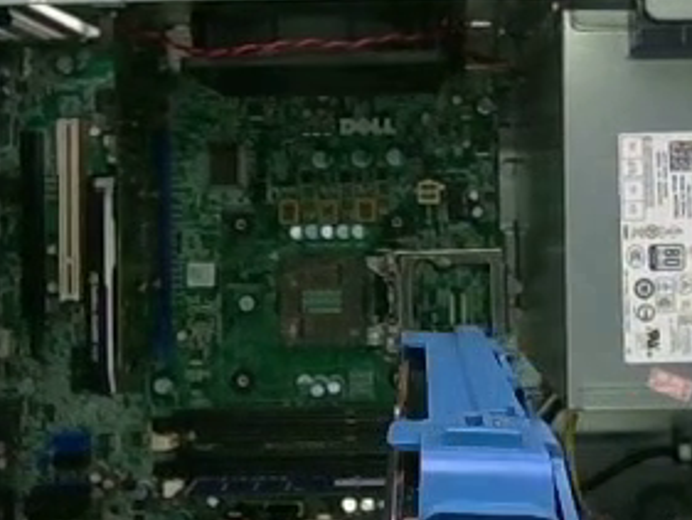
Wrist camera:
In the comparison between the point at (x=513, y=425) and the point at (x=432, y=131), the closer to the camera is the point at (x=513, y=425).
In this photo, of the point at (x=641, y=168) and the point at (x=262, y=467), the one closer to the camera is the point at (x=641, y=168).
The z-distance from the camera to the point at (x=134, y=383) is 479 mm.
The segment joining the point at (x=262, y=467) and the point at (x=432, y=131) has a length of 177 mm.
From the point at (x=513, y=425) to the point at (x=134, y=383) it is 351 mm.
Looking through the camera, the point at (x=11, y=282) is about 482 mm away.
